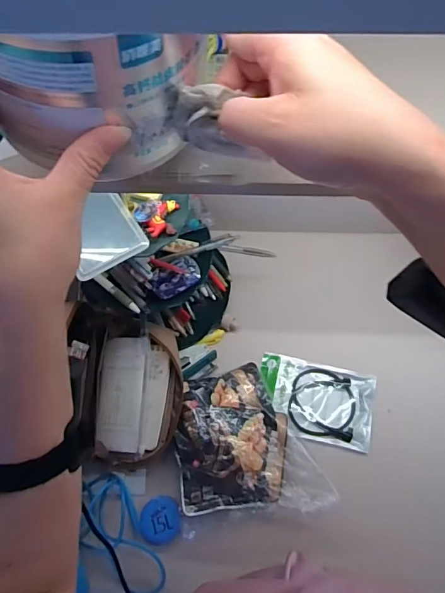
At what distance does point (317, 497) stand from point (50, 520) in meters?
0.383

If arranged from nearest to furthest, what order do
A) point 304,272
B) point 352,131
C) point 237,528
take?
1. point 352,131
2. point 237,528
3. point 304,272

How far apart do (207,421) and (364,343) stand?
0.288 metres

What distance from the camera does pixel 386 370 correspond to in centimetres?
68.6

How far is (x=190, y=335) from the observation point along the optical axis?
694 millimetres

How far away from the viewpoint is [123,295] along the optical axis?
1.972 ft

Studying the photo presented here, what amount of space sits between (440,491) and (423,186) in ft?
1.793

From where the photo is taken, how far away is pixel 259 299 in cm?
75.3

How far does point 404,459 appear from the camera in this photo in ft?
2.106

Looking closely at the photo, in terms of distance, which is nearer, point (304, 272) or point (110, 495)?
point (110, 495)

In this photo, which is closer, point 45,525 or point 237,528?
point 45,525

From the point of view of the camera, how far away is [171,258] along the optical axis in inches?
24.60

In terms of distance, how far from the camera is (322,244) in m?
0.748

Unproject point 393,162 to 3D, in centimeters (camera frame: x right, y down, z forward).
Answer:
(7.9, -6.2, 20.4)

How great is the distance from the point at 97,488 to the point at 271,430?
255mm

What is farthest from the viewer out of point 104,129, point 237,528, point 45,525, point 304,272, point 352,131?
point 304,272

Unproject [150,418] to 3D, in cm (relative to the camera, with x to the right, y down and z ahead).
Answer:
(-10.0, 17.0, 61.7)

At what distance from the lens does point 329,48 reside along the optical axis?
0.685 feet

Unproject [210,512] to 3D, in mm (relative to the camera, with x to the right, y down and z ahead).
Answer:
(-16, 283, 580)

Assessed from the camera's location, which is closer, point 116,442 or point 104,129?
point 104,129

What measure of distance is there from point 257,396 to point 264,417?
0.033 metres

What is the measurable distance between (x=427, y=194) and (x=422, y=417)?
527mm

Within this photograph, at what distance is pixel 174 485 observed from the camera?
61.8 centimetres
